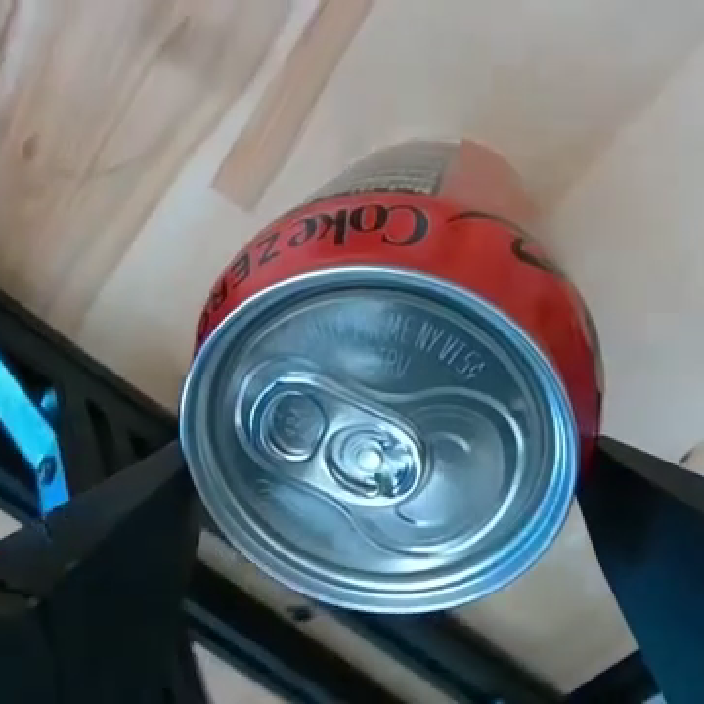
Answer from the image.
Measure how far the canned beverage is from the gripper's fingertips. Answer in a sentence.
Distance is 30 mm.

